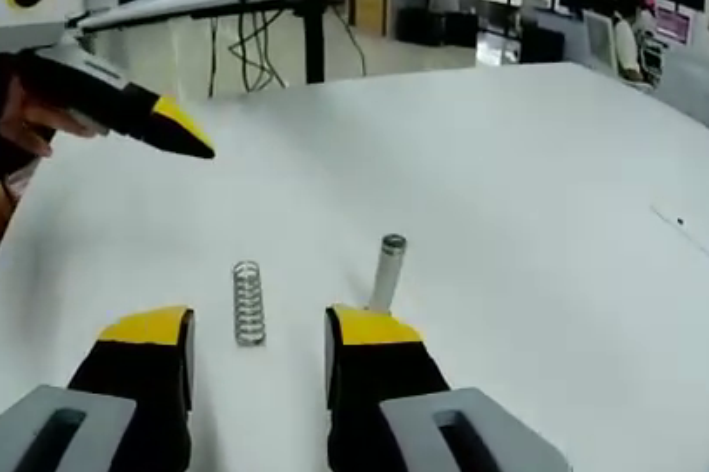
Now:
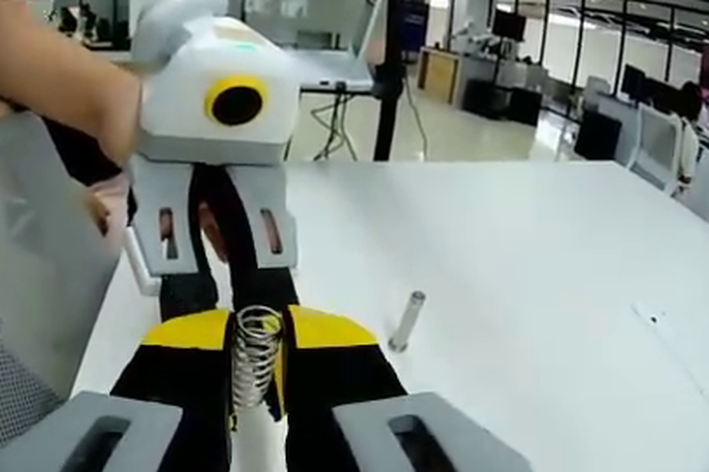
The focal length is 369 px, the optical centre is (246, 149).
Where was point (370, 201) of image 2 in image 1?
[308, 124]
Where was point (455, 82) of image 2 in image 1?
[386, 14]
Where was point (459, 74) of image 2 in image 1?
[389, 5]
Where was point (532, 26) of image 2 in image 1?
out of view
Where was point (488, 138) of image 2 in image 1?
[430, 64]
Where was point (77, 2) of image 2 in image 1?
out of view
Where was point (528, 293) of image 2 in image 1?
[529, 203]
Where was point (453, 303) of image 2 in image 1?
[440, 231]
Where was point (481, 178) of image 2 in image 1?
[434, 86]
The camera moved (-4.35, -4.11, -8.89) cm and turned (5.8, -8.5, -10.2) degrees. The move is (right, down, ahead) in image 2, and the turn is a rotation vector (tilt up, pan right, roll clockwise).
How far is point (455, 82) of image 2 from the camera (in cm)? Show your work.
Same point in image 1: (386, 14)
Lens distortion: too large to triangulate
Depth ≈ 437.1 cm
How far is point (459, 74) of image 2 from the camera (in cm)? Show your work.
Same point in image 1: (389, 5)
Lens distortion: too large to triangulate
Depth ≈ 431.0 cm
